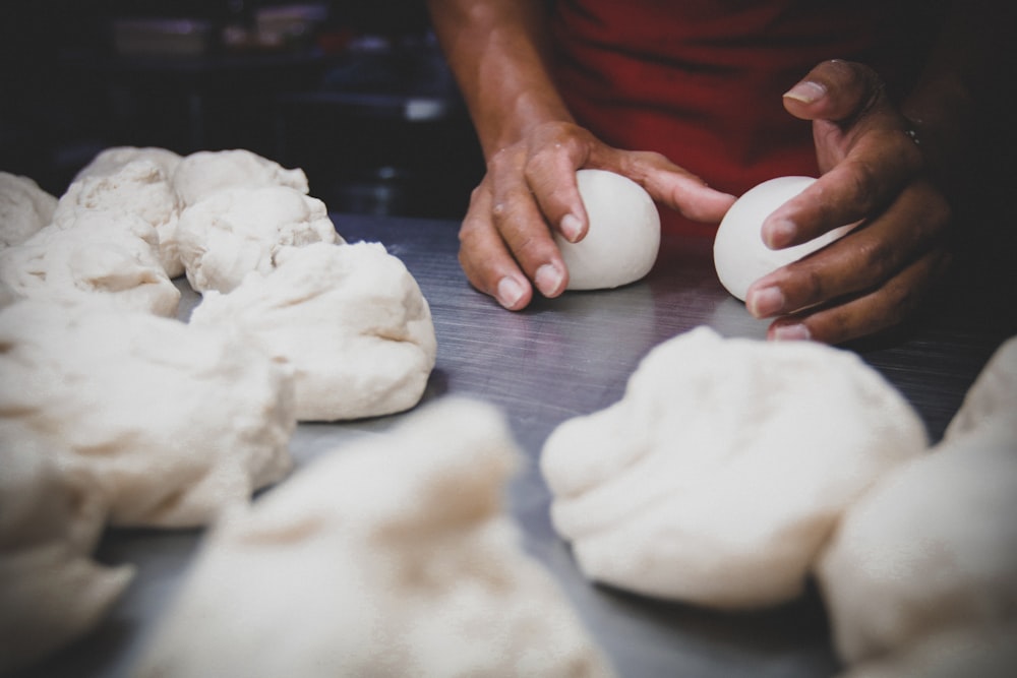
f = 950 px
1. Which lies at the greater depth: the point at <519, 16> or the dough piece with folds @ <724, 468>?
point at <519, 16>
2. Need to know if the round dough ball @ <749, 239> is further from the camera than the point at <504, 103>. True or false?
false
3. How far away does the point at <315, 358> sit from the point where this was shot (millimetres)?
368
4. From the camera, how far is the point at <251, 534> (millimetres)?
310
